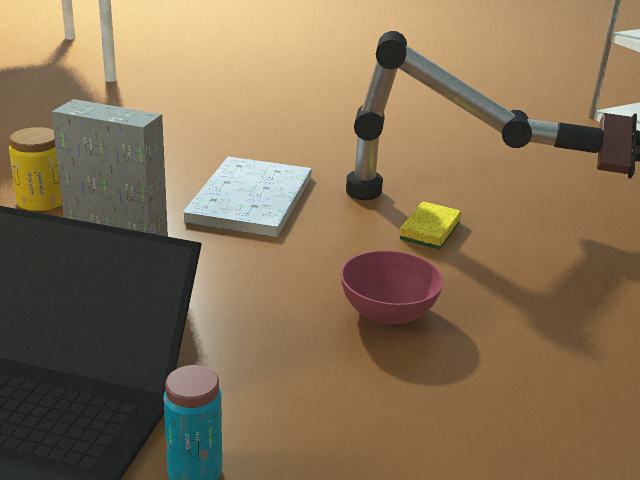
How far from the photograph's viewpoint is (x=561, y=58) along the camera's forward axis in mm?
2414

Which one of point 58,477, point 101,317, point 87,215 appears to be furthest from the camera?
point 87,215

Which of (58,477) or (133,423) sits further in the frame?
(133,423)

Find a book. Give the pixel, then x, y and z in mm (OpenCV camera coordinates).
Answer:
(248, 196), at (-128, -78, 1511)

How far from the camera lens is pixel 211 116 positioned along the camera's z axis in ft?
6.21

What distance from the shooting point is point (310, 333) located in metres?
1.19

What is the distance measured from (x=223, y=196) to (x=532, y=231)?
551 millimetres

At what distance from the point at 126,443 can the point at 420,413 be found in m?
0.36

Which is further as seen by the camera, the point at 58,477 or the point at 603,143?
the point at 603,143

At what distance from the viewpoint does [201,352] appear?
44.93 inches

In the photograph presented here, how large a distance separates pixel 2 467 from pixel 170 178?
77.5 cm

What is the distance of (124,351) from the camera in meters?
1.05

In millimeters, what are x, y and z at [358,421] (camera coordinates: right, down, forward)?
(47, 223, 1036)

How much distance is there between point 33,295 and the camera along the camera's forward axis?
107.9 centimetres

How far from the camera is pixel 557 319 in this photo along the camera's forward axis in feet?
4.11

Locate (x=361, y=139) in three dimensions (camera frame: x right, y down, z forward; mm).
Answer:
(75, -181, 1522)

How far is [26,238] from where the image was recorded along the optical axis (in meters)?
1.09

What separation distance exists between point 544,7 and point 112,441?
2448 mm
